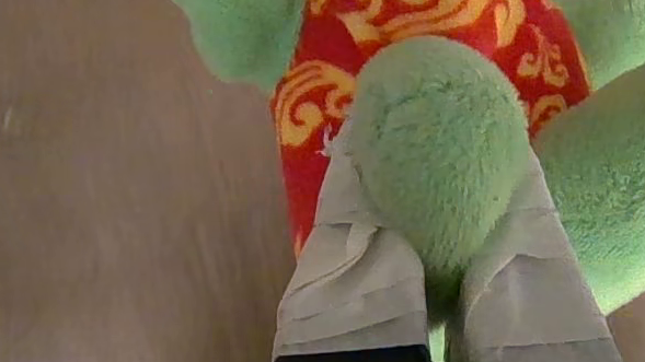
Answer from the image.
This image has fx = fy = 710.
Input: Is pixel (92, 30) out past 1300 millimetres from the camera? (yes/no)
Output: No
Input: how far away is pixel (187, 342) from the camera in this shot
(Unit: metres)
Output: Maybe 0.612 metres.
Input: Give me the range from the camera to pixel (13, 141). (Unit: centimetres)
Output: Roughly 53.9 centimetres from the viewpoint.
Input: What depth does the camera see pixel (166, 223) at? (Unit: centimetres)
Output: Depth: 59.1 centimetres.
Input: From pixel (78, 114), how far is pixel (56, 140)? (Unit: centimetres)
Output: I'd say 2.6 centimetres.
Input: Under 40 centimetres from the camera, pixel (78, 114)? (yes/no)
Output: No
